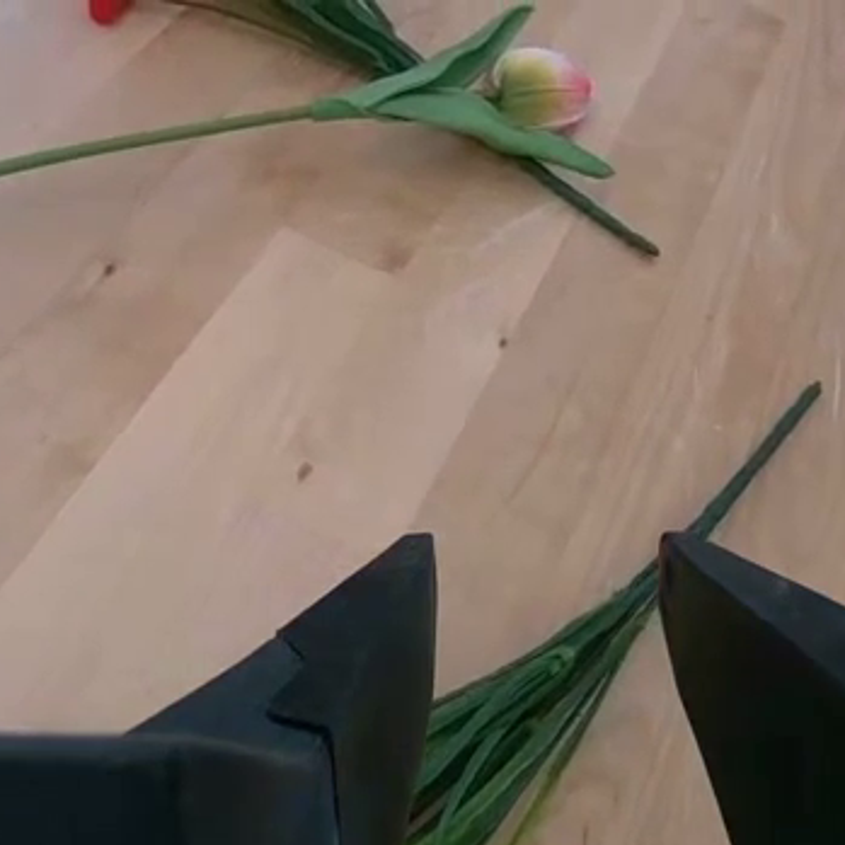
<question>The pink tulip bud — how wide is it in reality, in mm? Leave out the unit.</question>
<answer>30</answer>
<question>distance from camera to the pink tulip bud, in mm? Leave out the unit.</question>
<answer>306</answer>
